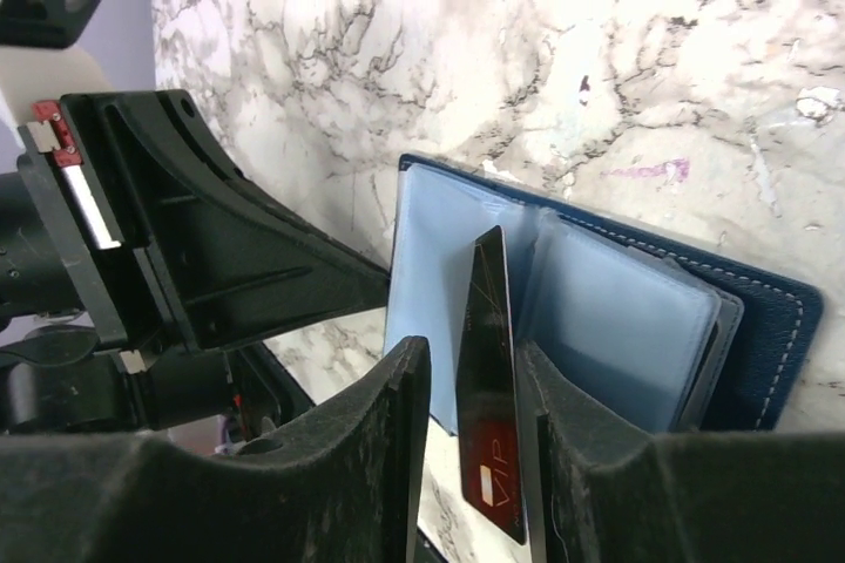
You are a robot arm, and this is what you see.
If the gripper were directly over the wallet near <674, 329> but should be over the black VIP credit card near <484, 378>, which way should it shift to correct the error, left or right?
left
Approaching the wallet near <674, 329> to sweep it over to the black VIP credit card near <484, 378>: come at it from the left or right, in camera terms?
right
